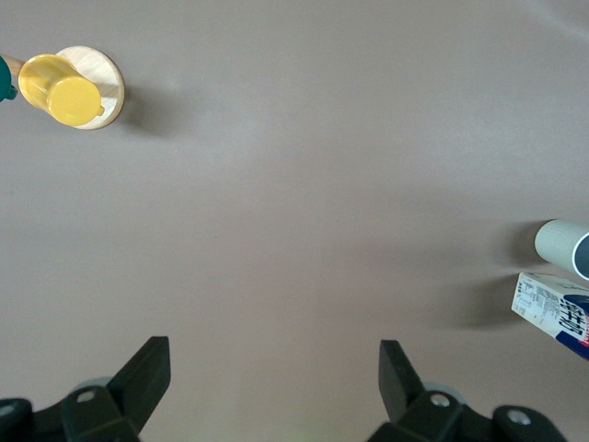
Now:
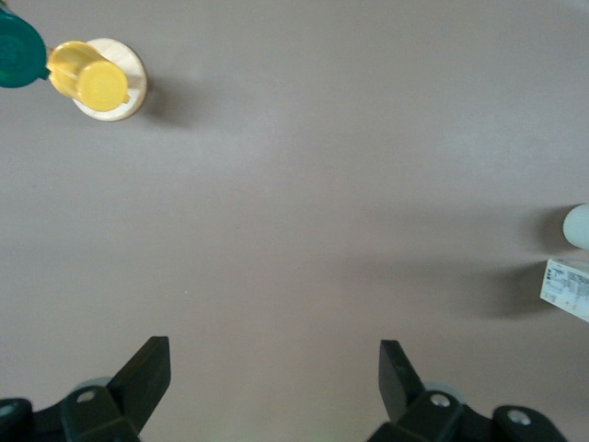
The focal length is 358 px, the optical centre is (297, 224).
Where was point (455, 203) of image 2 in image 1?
[430, 216]
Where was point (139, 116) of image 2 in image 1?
[117, 125]
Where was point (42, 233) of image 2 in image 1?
[20, 239]
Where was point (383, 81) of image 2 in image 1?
[361, 94]
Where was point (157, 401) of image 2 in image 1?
on the gripper
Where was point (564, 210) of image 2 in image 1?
[536, 225]
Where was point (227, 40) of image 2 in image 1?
[205, 51]
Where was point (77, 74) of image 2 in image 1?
[48, 88]
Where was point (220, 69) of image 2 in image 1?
[198, 79]
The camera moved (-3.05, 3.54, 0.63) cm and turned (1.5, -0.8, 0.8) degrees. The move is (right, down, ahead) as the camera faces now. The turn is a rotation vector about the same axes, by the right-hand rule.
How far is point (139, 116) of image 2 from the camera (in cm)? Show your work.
In image 1: (117, 125)
Lens distortion: small
Without the rotation = (117, 125) rotated by (-1.5, 0.8, -0.8) degrees = (123, 138)
Parallax in y = 138 - 116 = 22 px
Pixels from centre = 138 - 224 = -86 px
Depth = (focal length · move down - pixels from centre · move ahead) / parallax = (358 · 3.54 - (-86) · 0.63) / 22 = (1267.32 - (-54.18)) / 22 = 1321.5 / 22 = 60.1 cm
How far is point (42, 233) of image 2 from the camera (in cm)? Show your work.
In image 1: (20, 239)
Lens distortion: small
Without the rotation = (20, 239) rotated by (-1.5, 0.8, -0.8) degrees = (28, 252)
Parallax in y = 252 - 233 = 19 px
Pixels from centre = 252 - 224 = 28 px
Depth = (focal length · move down - pixels from centre · move ahead) / parallax = (358 · 3.54 - 28 · 0.63) / 19 = (1267.32 - 17.64) / 19 = 1249.68 / 19 = 65.8 cm
